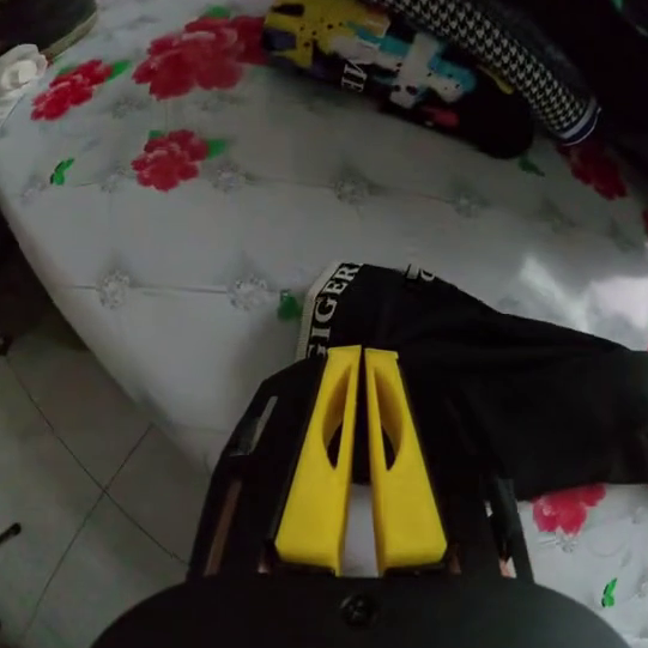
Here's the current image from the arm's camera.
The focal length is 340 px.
Q1. Tell me the distance from the camera to the spot at pixel [183, 174].
A. 141.2 cm
B. 69.8 cm
C. 34.5 cm
A1. C.

Q2. camera distance: the spot at pixel [177, 109] less than the spot at pixel [132, 436]?
A. No
B. Yes
A2. B.

Q3. How far off is the spot at pixel [200, 393] from whoever took this picture?
A. 84.8 cm
B. 49.6 cm
C. 144.9 cm
D. 29.0 cm
A3. D.

Q4. am i right that the spot at pixel [295, 320] is further from camera than the spot at pixel [121, 482]
A. Yes
B. No
A4. B.

Q5. Is the gap between the camera and the spot at pixel [199, 346] smaller than 13 cm?
A. Yes
B. No
A5. B.

